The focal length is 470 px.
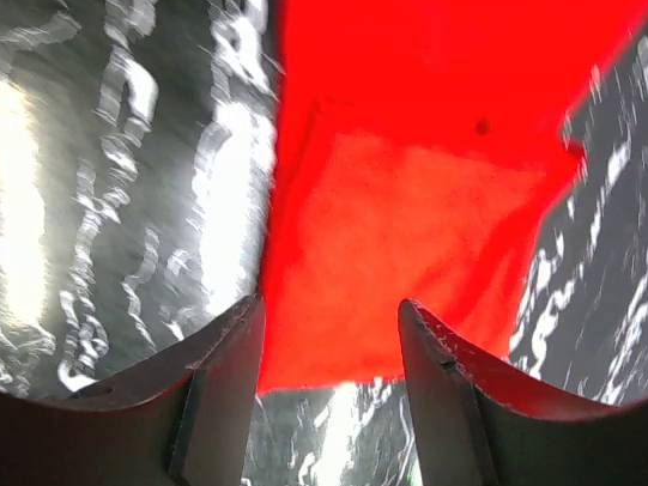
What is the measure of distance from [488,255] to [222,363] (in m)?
0.289

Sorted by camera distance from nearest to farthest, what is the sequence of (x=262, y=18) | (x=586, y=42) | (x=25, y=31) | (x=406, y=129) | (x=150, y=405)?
(x=150, y=405), (x=25, y=31), (x=262, y=18), (x=406, y=129), (x=586, y=42)

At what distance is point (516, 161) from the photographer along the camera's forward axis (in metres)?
0.318

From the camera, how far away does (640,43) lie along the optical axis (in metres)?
0.344

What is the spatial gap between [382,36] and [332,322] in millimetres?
180

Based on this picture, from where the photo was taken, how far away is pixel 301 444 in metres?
0.384

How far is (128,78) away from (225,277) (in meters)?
0.128

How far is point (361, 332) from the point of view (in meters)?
0.326

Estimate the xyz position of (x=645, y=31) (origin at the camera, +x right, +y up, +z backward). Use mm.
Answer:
(241, 159, -342)

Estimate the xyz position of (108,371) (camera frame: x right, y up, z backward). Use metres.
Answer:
(-0.138, -0.082, -0.299)

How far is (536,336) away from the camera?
17.16 inches

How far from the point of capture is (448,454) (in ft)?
0.285

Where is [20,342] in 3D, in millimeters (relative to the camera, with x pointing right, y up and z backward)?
(-176, -58, -273)

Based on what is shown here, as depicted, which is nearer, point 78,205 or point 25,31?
point 25,31

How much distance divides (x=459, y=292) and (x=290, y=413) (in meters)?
0.162

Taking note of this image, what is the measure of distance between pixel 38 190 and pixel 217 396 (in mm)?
208

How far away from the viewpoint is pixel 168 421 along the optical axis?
0.066 metres

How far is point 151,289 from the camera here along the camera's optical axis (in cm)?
28.8

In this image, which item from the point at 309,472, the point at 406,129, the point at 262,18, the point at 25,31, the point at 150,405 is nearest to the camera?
the point at 150,405

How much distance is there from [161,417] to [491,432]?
0.046 meters

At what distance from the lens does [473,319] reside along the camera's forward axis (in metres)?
0.363

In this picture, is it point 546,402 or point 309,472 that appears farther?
point 309,472

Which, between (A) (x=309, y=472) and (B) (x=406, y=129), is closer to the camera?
(B) (x=406, y=129)
